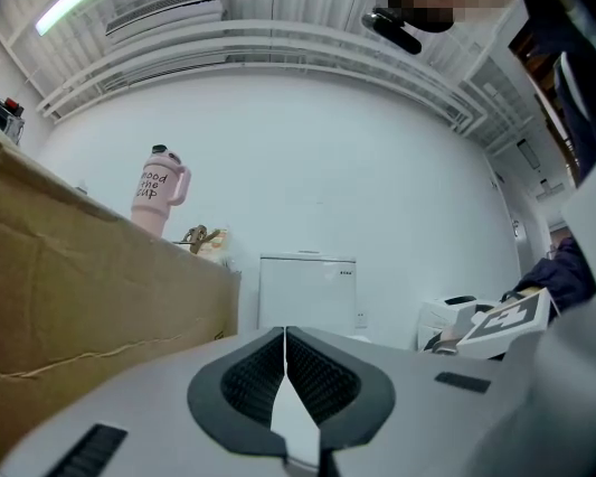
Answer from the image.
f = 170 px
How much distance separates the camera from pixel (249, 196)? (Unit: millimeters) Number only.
871

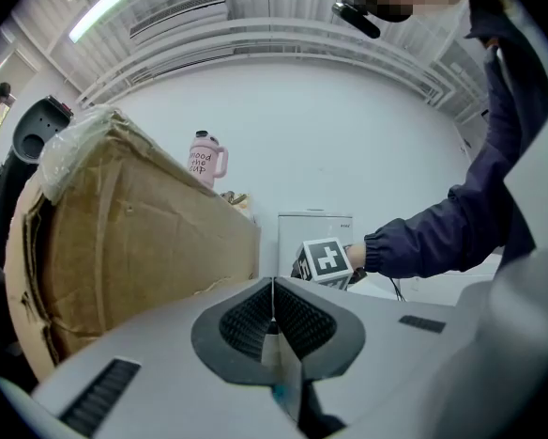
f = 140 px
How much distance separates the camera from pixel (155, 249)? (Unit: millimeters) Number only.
77

